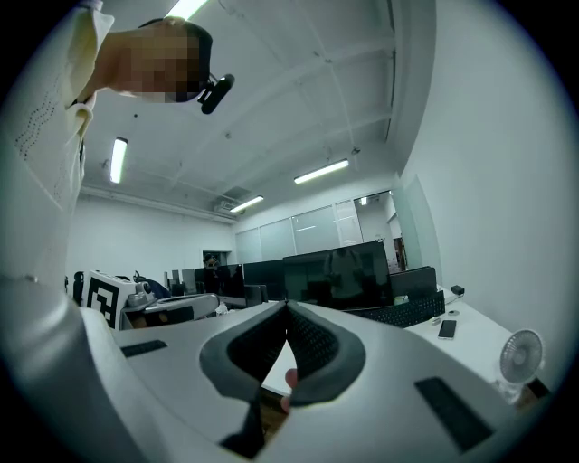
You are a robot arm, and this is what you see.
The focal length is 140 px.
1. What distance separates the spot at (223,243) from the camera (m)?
4.546 metres.
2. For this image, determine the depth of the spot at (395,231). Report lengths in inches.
117.4 inches.
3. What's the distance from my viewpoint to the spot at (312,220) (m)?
3.467 metres.
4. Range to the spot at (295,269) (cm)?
85.9 centimetres.
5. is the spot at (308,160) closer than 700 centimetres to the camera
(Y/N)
Y.
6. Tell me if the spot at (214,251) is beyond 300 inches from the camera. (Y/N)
N.
